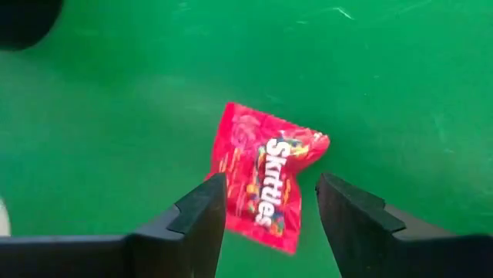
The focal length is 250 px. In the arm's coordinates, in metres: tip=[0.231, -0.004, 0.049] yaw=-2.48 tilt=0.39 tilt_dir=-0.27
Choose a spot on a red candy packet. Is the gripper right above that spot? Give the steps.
Red candy packet: pixel (266, 181)
Where the gripper would land: (285, 166)
Gap right in the image ≈ -0.012 m
Gap up in the image ≈ -0.010 m
Image right, in the arm's axes = (cos(yaw), sin(yaw)) = (cos(-2.48), sin(-2.48)) = (-0.789, -0.614)
Image up, in the arm's axes = (-sin(yaw), cos(yaw)) = (0.614, -0.789)
Move = gap right × image right + gap up × image up = -0.012 × (-0.789, -0.614) + (-0.010) × (0.614, -0.789) = (0.003, 0.015) m
Target = tip + move = (0.231, -0.004) + (0.003, 0.015) = (0.234, 0.011) m
Length of the move = √(0.003² + 0.015²) = 0.015 m
Lined up (within 0.02 m)? 0.015 < 0.02, so yes
